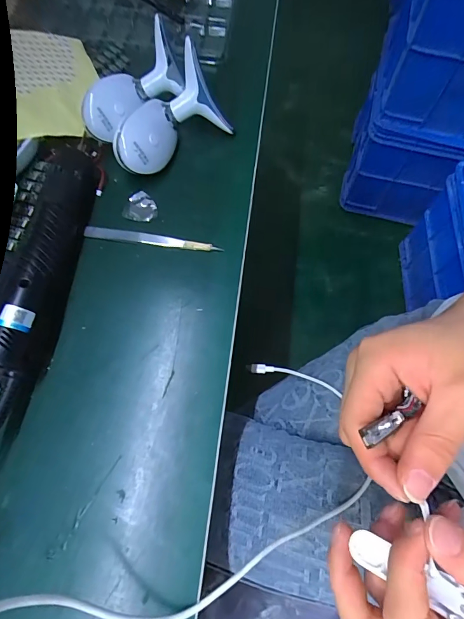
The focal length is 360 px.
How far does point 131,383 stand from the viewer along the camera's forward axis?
0.27m

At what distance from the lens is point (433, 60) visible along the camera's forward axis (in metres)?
0.77

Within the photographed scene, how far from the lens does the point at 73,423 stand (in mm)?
256

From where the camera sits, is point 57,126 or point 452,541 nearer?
point 452,541

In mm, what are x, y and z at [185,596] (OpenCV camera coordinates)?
(-29, 180, 223)

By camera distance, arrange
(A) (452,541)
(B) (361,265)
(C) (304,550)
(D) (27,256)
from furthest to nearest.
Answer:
(B) (361,265) → (C) (304,550) → (D) (27,256) → (A) (452,541)

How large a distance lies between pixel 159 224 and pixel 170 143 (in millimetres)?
81

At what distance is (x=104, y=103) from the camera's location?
319 millimetres

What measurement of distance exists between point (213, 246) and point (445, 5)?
78.1 cm

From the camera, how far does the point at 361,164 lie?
106.1cm

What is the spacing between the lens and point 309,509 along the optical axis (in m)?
0.30

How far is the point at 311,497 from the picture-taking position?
306 mm

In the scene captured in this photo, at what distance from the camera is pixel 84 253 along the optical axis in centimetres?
31.0

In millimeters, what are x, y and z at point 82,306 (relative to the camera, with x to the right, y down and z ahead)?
(-123, -2, 293)

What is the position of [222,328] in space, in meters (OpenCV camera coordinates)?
(-0.008, 0.016, 0.293)

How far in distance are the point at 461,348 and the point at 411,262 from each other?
1016mm

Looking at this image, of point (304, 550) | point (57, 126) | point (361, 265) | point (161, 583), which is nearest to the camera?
point (161, 583)

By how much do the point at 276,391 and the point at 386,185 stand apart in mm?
915

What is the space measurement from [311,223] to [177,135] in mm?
930

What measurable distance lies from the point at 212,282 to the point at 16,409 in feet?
0.57

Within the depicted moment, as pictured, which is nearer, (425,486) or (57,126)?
(425,486)

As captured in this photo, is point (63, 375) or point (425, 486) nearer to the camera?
point (425, 486)

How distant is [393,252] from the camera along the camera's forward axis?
1.17 m
